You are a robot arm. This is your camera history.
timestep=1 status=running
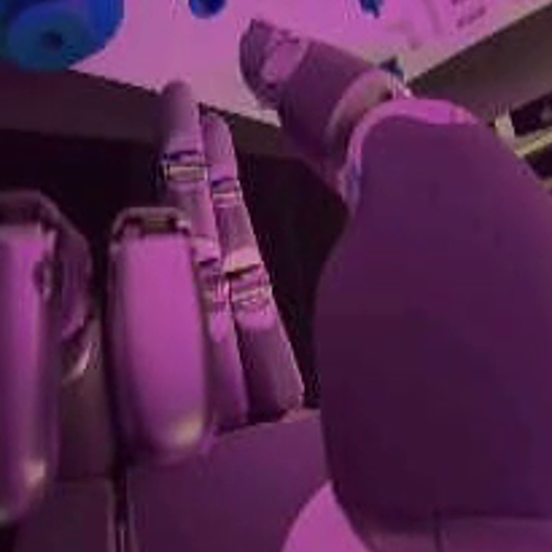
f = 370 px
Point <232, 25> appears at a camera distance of 17.4 cm.
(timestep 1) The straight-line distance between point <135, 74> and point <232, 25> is 6.0 cm.
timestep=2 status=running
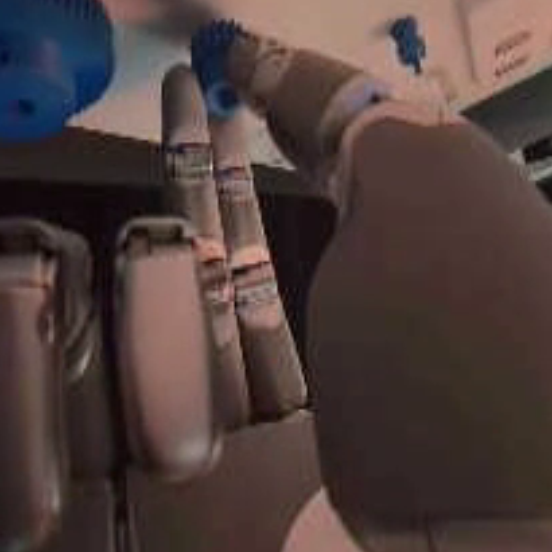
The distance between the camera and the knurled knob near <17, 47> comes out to 7.4 cm.
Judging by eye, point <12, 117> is 9.1 cm from the camera.
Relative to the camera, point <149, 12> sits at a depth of 10.0 cm.
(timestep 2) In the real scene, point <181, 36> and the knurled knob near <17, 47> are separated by 5.9 cm, point to point.
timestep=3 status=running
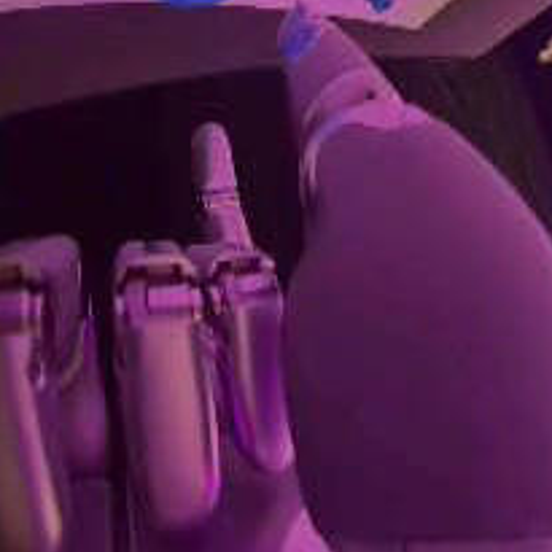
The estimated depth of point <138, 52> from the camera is 18.0 cm.
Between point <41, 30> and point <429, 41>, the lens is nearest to point <41, 30>.
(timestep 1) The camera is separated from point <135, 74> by 18.5 cm.
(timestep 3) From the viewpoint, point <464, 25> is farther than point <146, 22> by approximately 24.8 cm.
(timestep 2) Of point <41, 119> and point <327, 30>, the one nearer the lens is point <41, 119>.
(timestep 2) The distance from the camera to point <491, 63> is 18.3 cm.
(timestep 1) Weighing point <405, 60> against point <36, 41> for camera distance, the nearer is point <36, 41>.
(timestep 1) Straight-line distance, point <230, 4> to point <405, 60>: 18.6 cm.
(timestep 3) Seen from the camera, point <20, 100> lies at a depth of 15.7 cm.
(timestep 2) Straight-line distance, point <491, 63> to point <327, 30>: 12.5 cm.
